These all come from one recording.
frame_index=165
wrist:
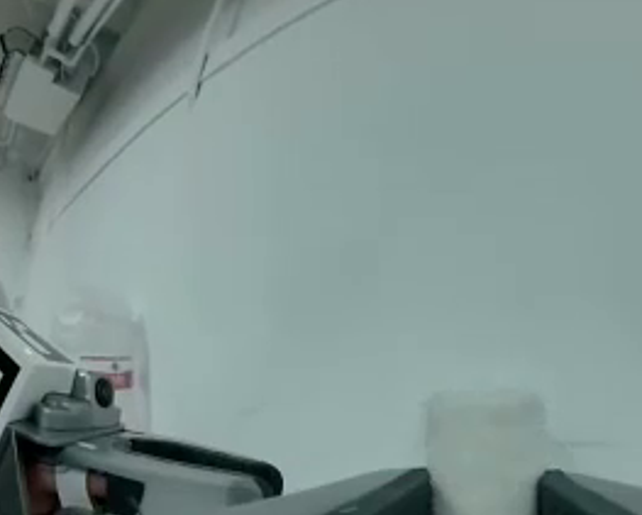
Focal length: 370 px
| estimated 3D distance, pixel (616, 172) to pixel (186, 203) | 49.6 inches |
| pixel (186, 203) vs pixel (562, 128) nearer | pixel (562, 128) |
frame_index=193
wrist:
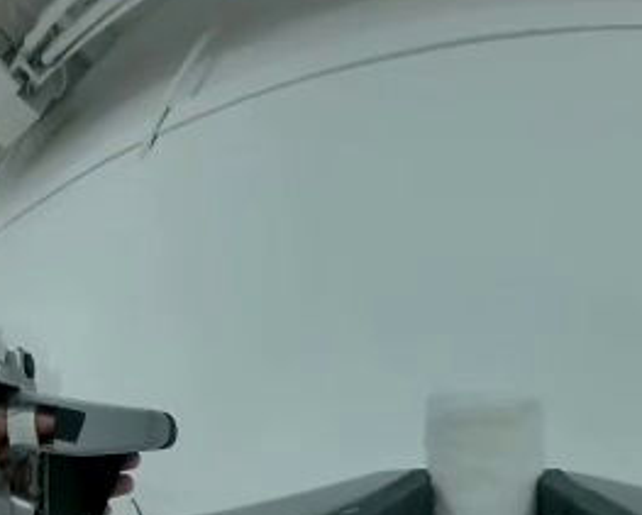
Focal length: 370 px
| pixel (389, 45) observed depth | 41.5 inches |
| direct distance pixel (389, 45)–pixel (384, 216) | 25.1 inches |
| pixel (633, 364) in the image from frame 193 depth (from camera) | 14.6 inches |
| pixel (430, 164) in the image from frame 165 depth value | 26.3 inches |
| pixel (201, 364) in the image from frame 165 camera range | 42.1 inches |
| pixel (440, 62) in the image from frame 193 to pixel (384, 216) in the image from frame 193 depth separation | 6.3 inches |
